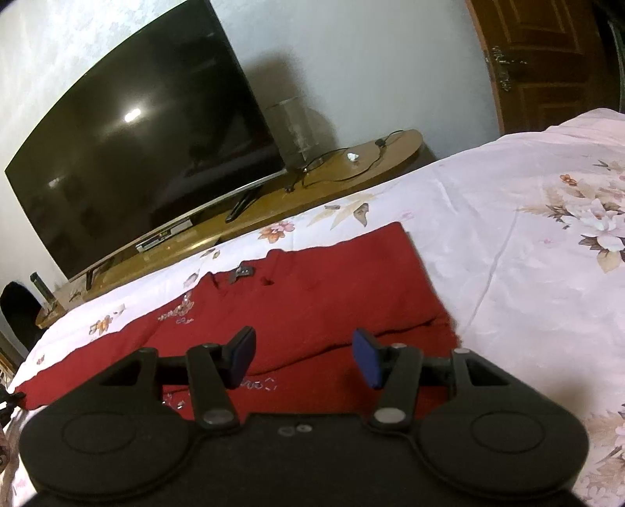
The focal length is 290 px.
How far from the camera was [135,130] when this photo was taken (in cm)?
78.1

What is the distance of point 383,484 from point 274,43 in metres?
1.214

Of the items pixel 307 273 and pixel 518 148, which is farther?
pixel 518 148

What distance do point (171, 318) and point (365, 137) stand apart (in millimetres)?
1010

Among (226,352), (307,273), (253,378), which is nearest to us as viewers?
(226,352)

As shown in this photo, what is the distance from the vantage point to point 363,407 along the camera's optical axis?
19.5 cm

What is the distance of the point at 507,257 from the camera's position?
25.1 cm

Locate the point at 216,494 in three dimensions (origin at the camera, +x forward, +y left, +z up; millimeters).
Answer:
(35, 14, -37)

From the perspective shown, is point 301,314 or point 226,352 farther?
point 301,314

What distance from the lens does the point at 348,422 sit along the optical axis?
5.6 centimetres

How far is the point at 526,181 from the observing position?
1.087ft

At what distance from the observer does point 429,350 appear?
0.639 ft

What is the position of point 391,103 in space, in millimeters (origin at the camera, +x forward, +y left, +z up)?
(994, -344, 645)

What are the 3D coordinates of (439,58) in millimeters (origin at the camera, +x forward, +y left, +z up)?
(865, -549, 845)

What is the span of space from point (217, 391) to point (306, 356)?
18.7 cm

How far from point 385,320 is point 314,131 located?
1006 mm

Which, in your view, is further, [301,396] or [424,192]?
[424,192]

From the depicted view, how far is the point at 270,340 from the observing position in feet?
0.907

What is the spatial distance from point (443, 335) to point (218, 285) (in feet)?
1.059

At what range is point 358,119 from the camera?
1.036 m

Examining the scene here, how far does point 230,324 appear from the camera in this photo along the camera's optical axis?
32.9 cm

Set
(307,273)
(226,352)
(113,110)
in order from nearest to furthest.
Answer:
(226,352) → (307,273) → (113,110)

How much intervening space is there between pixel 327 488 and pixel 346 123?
3.883 feet
